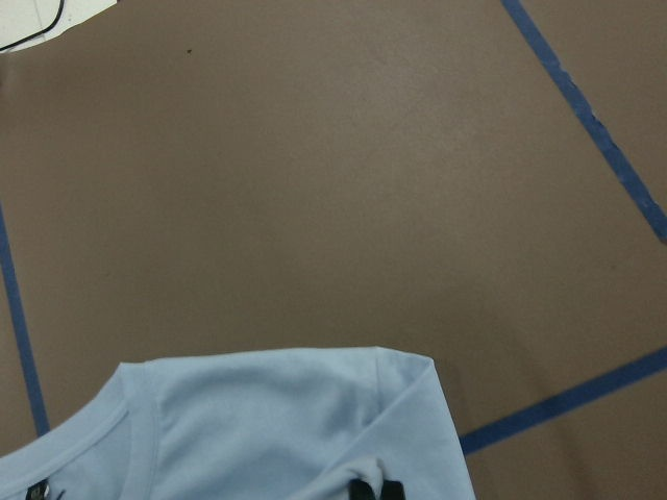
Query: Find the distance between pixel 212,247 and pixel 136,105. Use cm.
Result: 13.2 cm
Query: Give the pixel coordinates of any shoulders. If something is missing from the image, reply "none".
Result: 281,427
